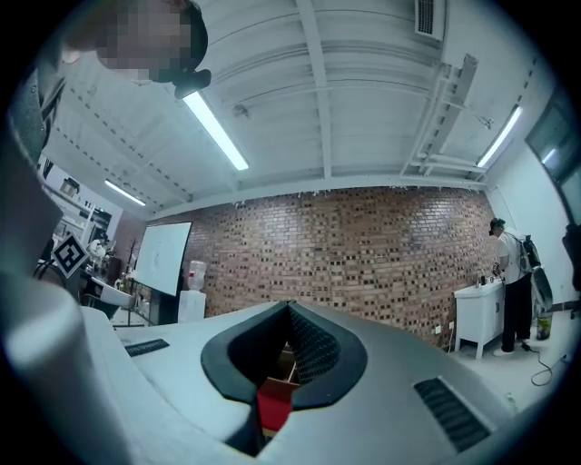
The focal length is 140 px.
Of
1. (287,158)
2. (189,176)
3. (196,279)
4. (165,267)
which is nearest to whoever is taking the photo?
(165,267)

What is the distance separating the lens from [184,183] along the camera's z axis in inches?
125.41

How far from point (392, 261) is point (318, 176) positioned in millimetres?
2260

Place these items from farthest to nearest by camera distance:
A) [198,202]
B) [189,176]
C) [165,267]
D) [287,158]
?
[198,202]
[189,176]
[287,158]
[165,267]

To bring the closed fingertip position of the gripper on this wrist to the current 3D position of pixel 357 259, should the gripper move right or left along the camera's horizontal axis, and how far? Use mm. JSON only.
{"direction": "right", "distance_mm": 1057}

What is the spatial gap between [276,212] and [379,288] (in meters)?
2.225

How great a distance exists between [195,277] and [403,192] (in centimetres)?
431.0

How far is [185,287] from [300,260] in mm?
2606

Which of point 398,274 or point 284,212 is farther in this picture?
point 284,212

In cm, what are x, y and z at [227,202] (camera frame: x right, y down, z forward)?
(-151.4, -66.0, 308.1)

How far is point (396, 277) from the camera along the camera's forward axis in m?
1.770

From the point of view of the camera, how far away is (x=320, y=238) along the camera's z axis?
2278 millimetres

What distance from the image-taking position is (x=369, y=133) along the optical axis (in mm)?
1950

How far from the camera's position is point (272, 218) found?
2.632m

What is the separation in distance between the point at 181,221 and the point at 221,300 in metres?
2.668

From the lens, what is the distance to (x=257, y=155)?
2.538 metres

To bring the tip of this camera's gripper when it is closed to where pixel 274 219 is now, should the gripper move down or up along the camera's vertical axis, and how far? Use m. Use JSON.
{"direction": "up", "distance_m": 0.269}

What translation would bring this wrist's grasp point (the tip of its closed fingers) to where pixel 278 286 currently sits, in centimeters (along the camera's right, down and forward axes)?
(-19.4, 85.5, 201.8)

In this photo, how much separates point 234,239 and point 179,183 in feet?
8.393

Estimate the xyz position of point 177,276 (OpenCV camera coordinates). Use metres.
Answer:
(-1.572, 0.640, 1.536)

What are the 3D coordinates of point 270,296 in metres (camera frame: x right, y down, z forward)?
(-0.334, 1.073, 2.089)

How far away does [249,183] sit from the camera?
10.900 feet

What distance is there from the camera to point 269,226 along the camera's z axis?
2582mm

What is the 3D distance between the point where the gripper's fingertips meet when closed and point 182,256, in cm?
219.4

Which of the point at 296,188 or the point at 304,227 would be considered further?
the point at 296,188

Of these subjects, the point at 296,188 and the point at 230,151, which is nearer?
the point at 230,151

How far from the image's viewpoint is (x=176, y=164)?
253.3 cm
